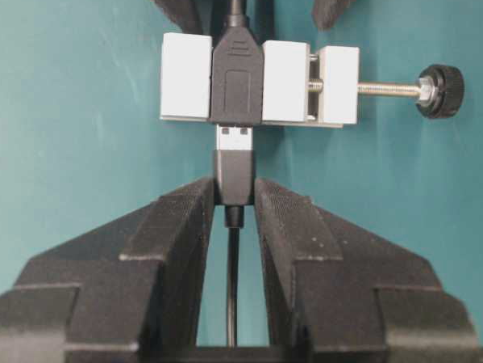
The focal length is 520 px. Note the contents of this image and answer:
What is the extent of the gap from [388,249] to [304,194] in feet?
0.340

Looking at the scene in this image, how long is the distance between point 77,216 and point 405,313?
13.6 centimetres

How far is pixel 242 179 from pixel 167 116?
0.104ft

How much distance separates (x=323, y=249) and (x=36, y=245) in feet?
0.411

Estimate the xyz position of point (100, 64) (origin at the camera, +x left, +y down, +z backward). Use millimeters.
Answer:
(49, -40, -180)

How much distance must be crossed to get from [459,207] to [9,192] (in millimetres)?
168

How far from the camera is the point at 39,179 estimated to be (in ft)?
0.592

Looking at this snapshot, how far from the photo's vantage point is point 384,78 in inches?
7.78

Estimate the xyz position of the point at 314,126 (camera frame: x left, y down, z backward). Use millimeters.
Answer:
(-25, -19, -183)

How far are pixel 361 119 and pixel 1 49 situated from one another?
12.9 cm

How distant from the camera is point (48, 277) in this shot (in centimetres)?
8.0

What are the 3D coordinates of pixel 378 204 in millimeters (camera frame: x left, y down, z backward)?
(-52, 9, -201)

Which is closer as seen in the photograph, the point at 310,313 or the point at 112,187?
the point at 310,313

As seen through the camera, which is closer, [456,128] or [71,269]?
[71,269]

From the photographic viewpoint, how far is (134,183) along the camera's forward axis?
0.186 m

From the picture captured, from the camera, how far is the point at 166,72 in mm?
169

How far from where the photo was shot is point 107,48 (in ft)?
0.592

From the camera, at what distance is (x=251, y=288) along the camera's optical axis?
0.195 metres

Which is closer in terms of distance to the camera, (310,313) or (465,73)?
(310,313)

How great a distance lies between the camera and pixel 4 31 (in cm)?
17.5

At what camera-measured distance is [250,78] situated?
6.75 inches
